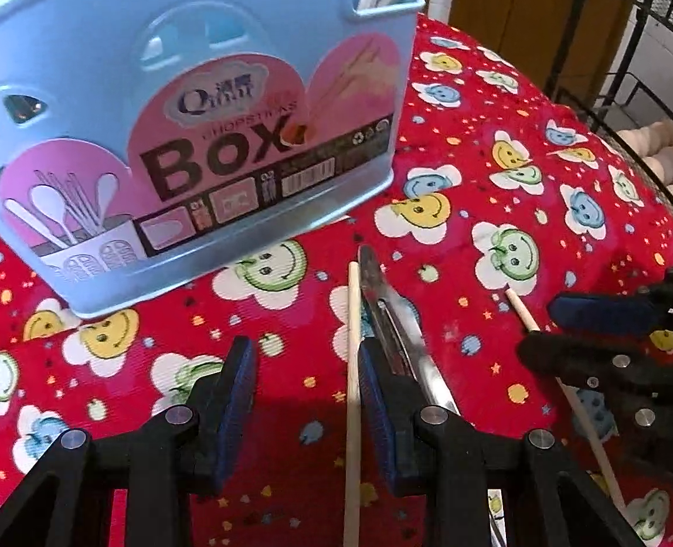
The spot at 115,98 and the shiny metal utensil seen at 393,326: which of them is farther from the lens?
The shiny metal utensil seen at 393,326

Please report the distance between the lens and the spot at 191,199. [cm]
12.3cm

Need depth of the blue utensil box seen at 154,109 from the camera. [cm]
8.6cm

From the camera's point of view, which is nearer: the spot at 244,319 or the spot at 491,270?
The spot at 244,319

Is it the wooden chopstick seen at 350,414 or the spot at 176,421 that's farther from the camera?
The wooden chopstick seen at 350,414

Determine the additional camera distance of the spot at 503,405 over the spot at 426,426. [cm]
5.3cm

